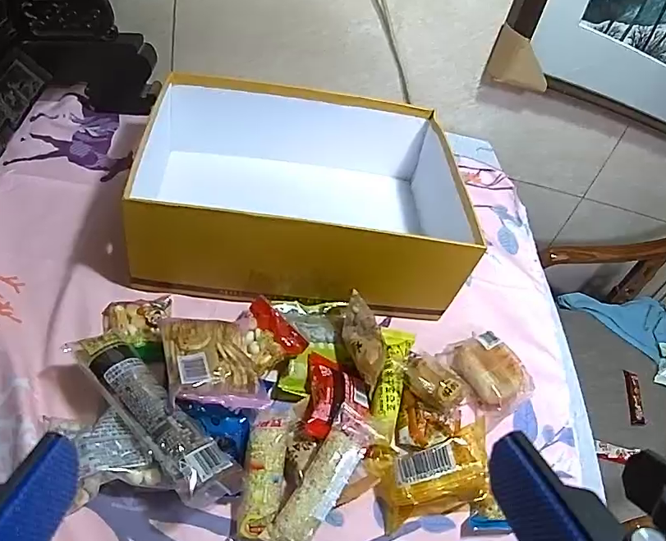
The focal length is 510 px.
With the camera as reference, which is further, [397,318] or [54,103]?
[54,103]

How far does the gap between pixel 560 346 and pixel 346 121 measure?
375mm

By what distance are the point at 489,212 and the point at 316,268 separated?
1.098ft

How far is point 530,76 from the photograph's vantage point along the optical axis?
0.679 meters

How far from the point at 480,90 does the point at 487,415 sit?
1.721 feet

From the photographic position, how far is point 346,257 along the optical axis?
0.449 m

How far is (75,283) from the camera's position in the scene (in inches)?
17.88

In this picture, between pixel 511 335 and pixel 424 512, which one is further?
pixel 511 335

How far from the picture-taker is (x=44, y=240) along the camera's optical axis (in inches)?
19.00

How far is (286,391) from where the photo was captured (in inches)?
16.89

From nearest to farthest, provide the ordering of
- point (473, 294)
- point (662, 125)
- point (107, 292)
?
point (107, 292), point (473, 294), point (662, 125)

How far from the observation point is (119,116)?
0.649 metres

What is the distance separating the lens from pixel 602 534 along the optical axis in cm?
7.2

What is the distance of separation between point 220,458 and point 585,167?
0.857 meters

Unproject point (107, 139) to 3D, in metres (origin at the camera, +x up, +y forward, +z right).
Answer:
(0.179, 0.610, -0.296)

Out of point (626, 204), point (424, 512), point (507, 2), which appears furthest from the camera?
point (626, 204)

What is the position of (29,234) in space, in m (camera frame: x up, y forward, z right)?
(0.043, 0.481, -0.331)

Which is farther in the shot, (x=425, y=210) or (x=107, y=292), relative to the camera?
(x=425, y=210)

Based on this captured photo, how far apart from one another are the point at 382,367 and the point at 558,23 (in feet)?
1.851

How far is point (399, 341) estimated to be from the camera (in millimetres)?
491

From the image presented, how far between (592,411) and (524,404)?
441mm

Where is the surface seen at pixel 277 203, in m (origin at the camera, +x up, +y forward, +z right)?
(0.080, 0.594, -0.066)

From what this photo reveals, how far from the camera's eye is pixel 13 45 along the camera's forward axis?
1.733 ft
